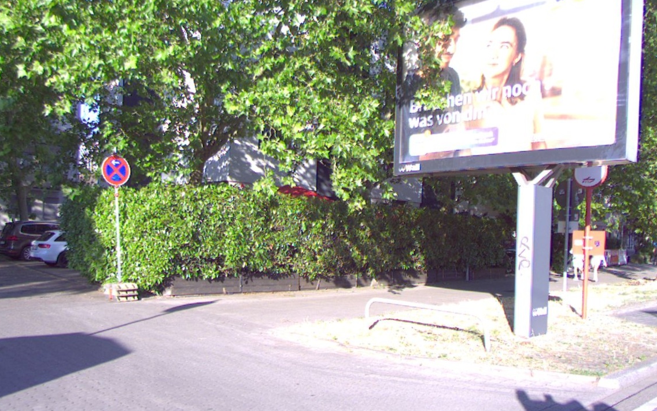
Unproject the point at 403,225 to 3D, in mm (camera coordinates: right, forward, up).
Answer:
(2238, 17788, -590)

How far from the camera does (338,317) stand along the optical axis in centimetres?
952

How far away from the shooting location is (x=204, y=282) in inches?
487

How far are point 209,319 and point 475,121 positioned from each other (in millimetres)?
5320

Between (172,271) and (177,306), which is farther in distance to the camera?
(172,271)

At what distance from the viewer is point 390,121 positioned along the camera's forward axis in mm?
11657

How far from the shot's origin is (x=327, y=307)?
1145 cm

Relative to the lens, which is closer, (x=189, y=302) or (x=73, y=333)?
(x=73, y=333)

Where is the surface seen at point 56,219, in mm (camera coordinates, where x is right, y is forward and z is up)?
(-6852, 13774, -329)

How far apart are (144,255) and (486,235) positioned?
14.3m

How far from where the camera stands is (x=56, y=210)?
1378 cm

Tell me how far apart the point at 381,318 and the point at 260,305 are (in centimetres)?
262

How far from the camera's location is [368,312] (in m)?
10.3

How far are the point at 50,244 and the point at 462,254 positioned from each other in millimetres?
14873

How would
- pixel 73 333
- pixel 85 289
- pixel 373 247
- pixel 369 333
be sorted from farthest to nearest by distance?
pixel 373 247 > pixel 85 289 > pixel 369 333 > pixel 73 333

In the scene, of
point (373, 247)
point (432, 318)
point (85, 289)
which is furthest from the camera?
point (373, 247)

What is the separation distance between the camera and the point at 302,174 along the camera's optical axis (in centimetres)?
2517

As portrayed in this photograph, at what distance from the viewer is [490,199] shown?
15378 millimetres

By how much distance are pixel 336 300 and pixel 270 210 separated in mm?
2612

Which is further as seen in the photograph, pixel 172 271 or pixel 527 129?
pixel 172 271

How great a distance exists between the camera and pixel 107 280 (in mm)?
12323

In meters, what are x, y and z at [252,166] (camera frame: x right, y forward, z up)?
(-3.08, 22.98, 1.50)

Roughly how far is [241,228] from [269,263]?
130cm
